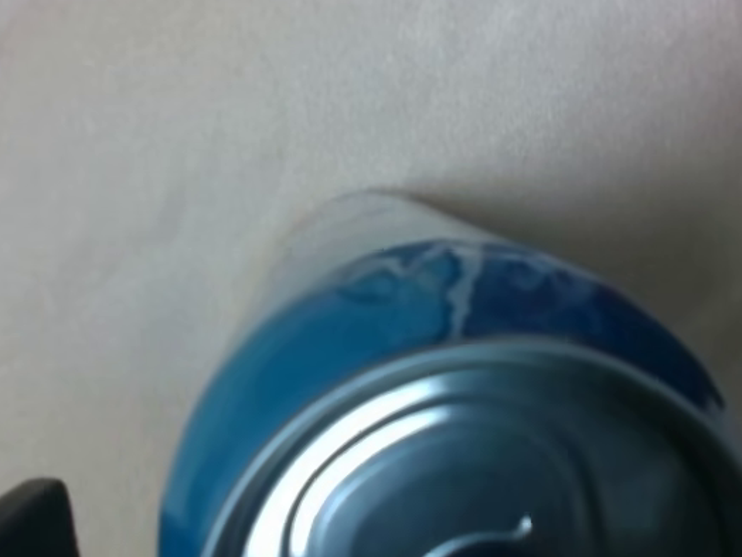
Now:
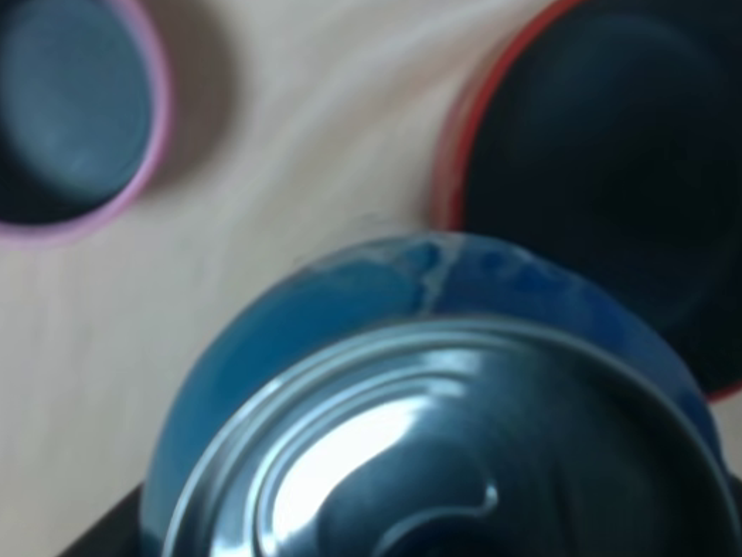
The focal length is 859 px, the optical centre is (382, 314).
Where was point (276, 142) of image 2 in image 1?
out of view
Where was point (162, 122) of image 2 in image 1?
out of view
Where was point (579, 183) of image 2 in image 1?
out of view
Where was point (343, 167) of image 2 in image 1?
out of view
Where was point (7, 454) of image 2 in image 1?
[105, 213]
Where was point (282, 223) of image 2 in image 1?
out of view
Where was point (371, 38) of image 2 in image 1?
out of view
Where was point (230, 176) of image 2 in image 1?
out of view
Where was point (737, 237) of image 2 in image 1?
out of view
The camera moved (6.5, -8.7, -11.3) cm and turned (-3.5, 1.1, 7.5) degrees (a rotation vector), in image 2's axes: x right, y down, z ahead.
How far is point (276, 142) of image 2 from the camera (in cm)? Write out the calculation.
Match in image 1: out of view, so can't triangulate
Depth ~ 33.6 cm
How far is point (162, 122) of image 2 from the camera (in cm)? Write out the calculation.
Match in image 1: out of view, so can't triangulate
Depth ~ 27.5 cm
